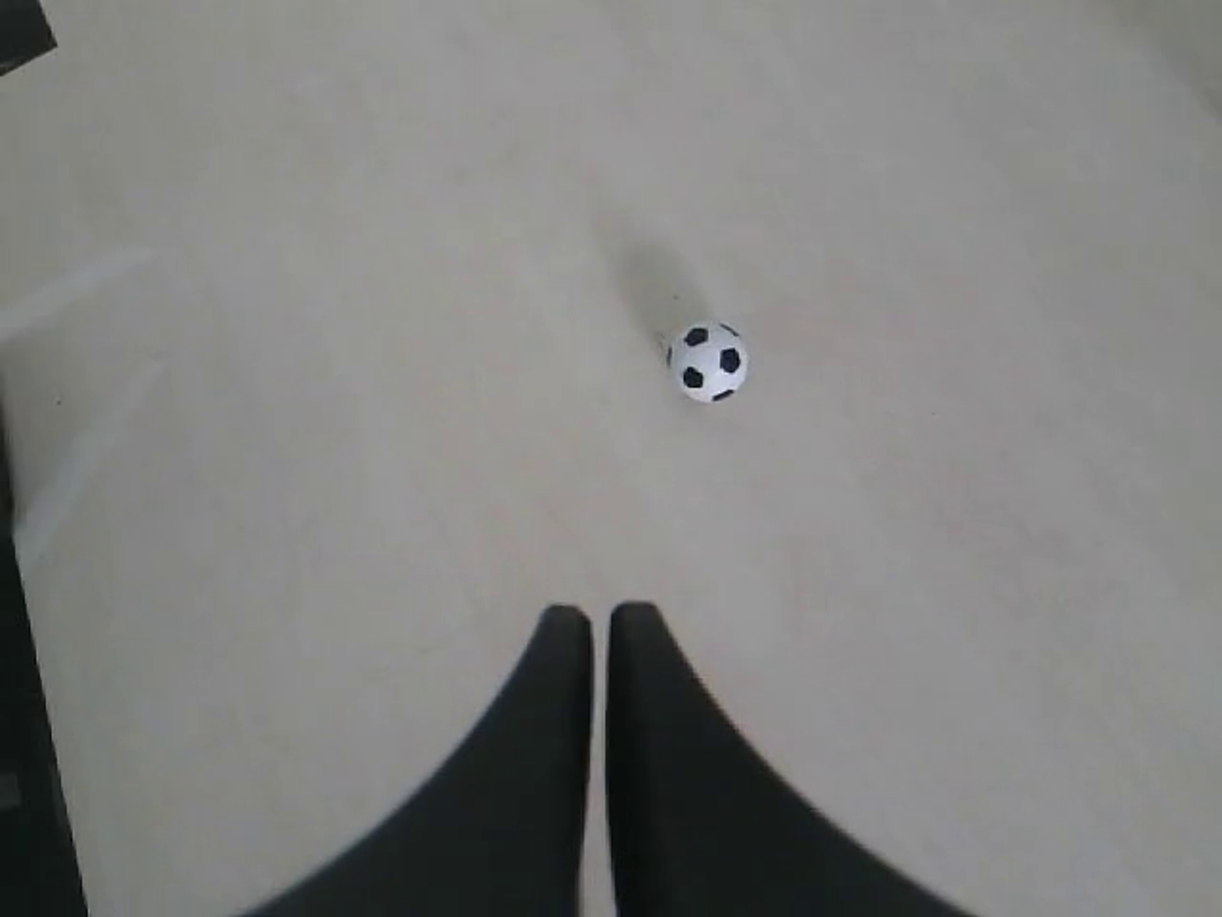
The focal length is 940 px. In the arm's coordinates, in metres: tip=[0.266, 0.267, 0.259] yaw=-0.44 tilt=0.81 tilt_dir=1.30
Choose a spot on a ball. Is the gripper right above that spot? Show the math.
Ball: at (707, 354)
Spot straight below the gripper: (715, 799)
Offset right in the picture: about 0.007 m
Offset up in the picture: about 0.171 m
Picture right, in the arm's axes = (cos(yaw), sin(yaw)) = (cos(-0.44), sin(-0.44)) = (0.905, -0.426)
Picture up, in the arm's axes = (-sin(yaw), cos(yaw)) = (0.426, 0.905)
Move = offset right * picture right + offset up * picture up = 0.007 * (0.905, -0.426) + 0.171 * (0.426, 0.905) = (0.079, 0.152) m
Target = tip + move = (0.266, 0.267) + (0.079, 0.152) = (0.345, 0.419) m
Distance to move = sqrt(0.079^2 + 0.152^2) = 0.171 m
Lined up (within 0.02 m)? 0.171 >= 0.02, so no
